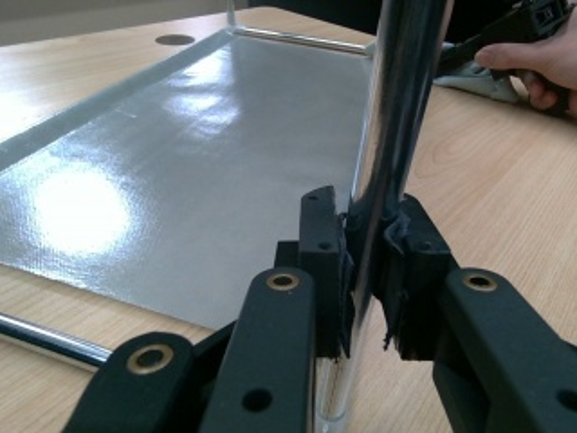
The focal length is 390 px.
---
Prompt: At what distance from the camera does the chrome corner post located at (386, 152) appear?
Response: Roughly 7.9 cm

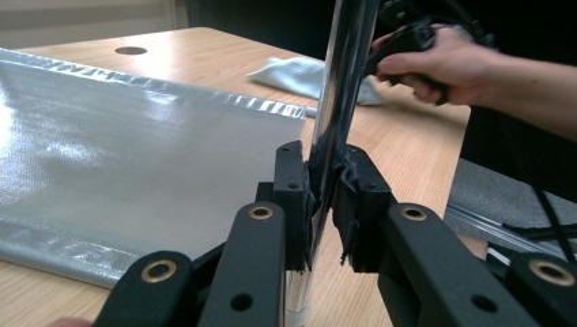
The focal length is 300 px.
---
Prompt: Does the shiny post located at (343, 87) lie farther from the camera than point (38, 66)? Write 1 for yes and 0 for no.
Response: 0

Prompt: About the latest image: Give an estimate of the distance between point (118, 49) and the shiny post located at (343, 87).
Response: Roughly 53.2 cm

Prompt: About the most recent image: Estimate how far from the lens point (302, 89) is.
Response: Roughly 43.0 cm

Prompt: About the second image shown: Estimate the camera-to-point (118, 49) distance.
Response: Roughly 48.9 cm

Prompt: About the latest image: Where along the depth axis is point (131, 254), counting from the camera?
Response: Roughly 17.8 cm

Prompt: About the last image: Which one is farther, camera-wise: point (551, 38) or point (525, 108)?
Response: Point (551, 38)

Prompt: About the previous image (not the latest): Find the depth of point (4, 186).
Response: Roughly 26.0 cm

